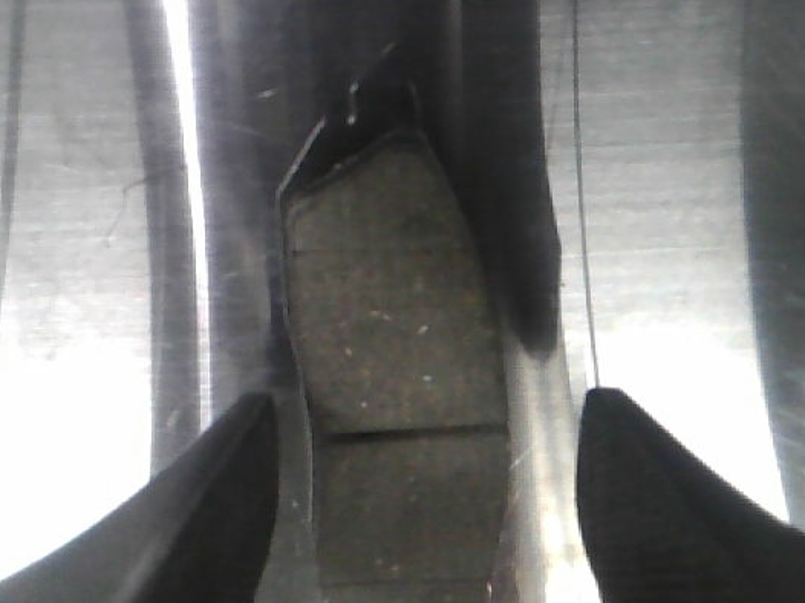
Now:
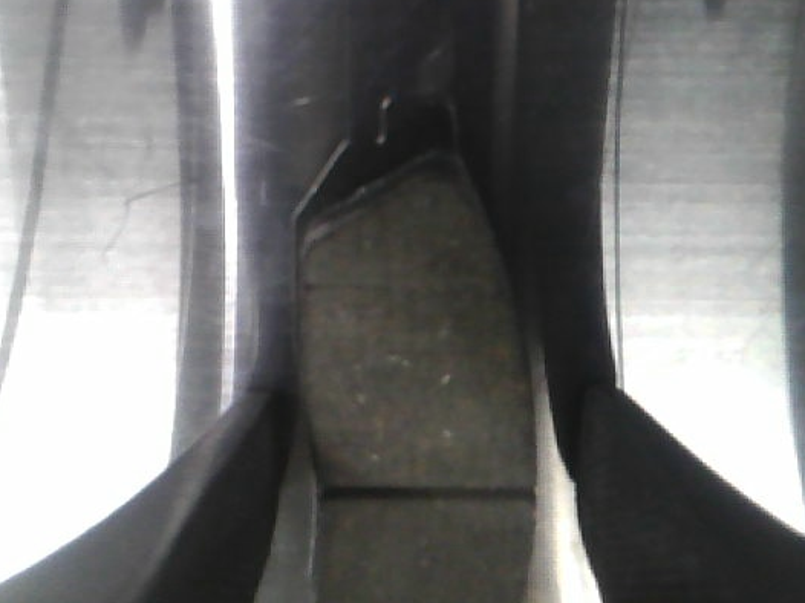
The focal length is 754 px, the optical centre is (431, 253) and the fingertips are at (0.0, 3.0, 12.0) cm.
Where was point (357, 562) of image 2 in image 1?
[353, 501]
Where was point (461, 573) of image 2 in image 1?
[447, 505]
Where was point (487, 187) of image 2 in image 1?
[447, 158]
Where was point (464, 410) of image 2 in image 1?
[441, 356]
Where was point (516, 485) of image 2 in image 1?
[491, 421]
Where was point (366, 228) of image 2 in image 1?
[344, 198]
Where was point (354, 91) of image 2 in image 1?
[326, 77]
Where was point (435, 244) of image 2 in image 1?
[406, 208]
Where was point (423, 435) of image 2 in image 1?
[406, 381]
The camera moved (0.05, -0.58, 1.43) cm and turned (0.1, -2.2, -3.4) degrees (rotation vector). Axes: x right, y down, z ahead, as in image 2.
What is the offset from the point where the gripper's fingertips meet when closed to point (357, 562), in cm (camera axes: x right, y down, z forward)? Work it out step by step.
Same point in image 1: (353, 501)
Lens distortion: small
Without the rotation = (353, 501) rotated by (-0.1, 2.2, 3.4) degrees = (368, 497)
Disparity in y = 497 - 562 = -65 px
Pixels from centre = 497 - 253 = 244 px
Depth = (focal length * move down - pixels from centre * move ahead) / disparity = (754 * (-0.58) - 244 * 1.43) / (-65) = (-437.32 - 348.92) / (-65) = -786.24 / (-65) = 12.1 cm
Right of the camera = (x - centre x) * depth / focal length = (357 - 431) * 12.1 / 754 = -1.2 cm
Down from the camera = (y - centre y) * depth / focal length = (562 - 253) * 12.1 / 754 = 5.0 cm
Offset = (right, down, depth) - fingertips = (-1.2, 5.0, 12.1) - (0.0, 3.0, 12.0) = (-1.2, 2.0, 0.1) cm
Would the fingertips close on that exact spot? no
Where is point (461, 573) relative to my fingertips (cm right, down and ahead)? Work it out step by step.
Same point in image 1: (447, 505)
Lens distortion: small
Without the rotation = (447, 505) rotated by (-0.1, 2.2, 3.4) degrees = (461, 508)
Disparity in y = 508 - 573 = -65 px
Pixels from centre = 508 - 253 = 255 px
Depth = (focal length * move down - pixels from centre * move ahead) / disparity = (754 * (-0.58) - 255 * 1.43) / (-65) = (-437.32 - 364.65) / (-65) = -801.97 / (-65) = 12.3 cm
Right of the camera = (x - centre x) * depth / focal length = (461 - 431) * 12.3 / 754 = 0.5 cm
Down from the camera = (y - centre y) * depth / focal length = (573 - 253) * 12.3 / 754 = 5.2 cm
Offset = (right, down, depth) - fingertips = (0.5, 5.2, 12.3) - (0.0, 3.0, 12.0) = (0.5, 2.2, 0.3) cm
Would the fingertips close on that exact spot? no
